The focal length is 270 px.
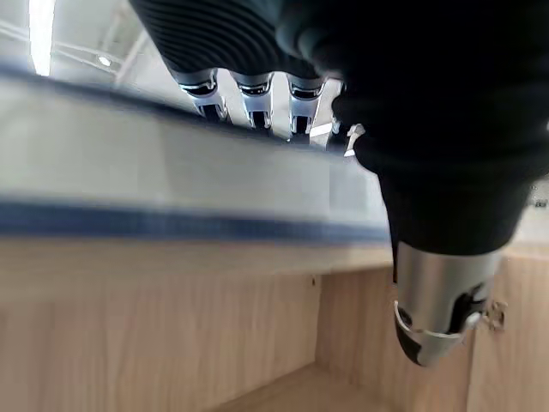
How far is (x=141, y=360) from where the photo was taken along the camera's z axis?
290 mm

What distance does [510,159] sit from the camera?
53 millimetres

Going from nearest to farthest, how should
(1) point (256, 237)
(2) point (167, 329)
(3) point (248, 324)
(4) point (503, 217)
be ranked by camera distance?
(4) point (503, 217), (1) point (256, 237), (2) point (167, 329), (3) point (248, 324)

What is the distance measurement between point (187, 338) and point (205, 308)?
0.041 m

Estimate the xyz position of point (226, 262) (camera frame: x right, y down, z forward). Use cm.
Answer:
(-2.3, 1.7, 11.3)

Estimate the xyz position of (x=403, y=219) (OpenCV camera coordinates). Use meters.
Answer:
(0.033, -0.001, 0.071)

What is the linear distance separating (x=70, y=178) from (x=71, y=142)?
11 millimetres

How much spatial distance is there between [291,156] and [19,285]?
4.28 inches

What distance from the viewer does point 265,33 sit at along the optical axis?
0.236 ft

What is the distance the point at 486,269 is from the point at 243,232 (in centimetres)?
7.7

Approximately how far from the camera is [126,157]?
0.292ft

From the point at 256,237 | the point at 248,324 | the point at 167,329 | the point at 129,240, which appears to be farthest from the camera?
the point at 248,324

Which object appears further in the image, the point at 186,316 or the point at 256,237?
the point at 186,316

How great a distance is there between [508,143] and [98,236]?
104mm

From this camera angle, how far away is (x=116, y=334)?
10.35 inches

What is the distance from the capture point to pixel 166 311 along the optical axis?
0.290 m

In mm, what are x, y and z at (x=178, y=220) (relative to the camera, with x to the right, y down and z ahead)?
(-35, 0, 93)

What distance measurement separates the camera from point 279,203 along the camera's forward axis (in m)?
0.112

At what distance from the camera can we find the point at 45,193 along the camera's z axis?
7.6 cm

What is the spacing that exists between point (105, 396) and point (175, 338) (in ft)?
0.262

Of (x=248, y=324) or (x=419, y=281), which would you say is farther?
(x=248, y=324)

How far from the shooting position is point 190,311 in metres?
0.315
